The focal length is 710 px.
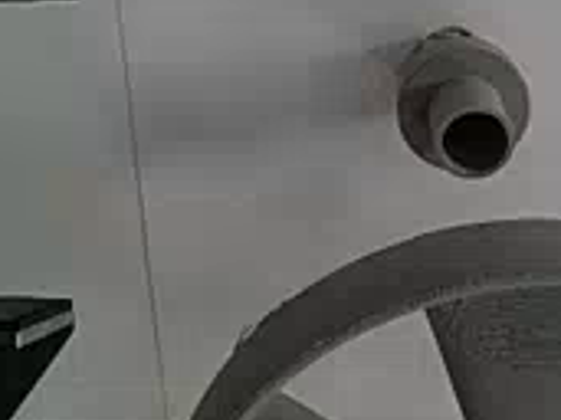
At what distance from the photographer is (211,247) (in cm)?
49.3

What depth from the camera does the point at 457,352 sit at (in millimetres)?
257

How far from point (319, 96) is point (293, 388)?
230 mm

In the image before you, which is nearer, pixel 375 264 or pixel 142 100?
pixel 375 264

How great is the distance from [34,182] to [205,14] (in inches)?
6.43

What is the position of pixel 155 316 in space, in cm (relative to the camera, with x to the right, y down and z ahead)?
(-8.6, 7.4, 52.5)

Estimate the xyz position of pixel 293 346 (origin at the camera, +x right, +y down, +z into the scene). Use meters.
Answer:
(0.005, 0.045, 0.243)

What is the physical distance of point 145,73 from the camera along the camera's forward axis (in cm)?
44.0

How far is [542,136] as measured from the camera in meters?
0.429

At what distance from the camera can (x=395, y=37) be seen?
0.410 meters

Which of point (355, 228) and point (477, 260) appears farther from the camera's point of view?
point (355, 228)

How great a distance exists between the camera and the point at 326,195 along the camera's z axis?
46.5cm

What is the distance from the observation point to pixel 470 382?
261 mm

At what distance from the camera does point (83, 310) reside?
0.530m

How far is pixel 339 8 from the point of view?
16.01 inches

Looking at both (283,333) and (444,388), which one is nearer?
(283,333)

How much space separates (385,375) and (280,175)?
17.7 centimetres

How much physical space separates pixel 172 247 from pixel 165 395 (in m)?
0.129

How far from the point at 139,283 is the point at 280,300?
9.8 centimetres

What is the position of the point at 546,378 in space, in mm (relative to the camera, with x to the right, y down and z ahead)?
(98, 62, 256)

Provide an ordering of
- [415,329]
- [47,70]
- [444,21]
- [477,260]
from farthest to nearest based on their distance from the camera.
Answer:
1. [415,329]
2. [47,70]
3. [444,21]
4. [477,260]

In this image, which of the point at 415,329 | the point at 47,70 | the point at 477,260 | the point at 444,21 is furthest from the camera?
the point at 415,329

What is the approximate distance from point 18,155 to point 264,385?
11.71 inches
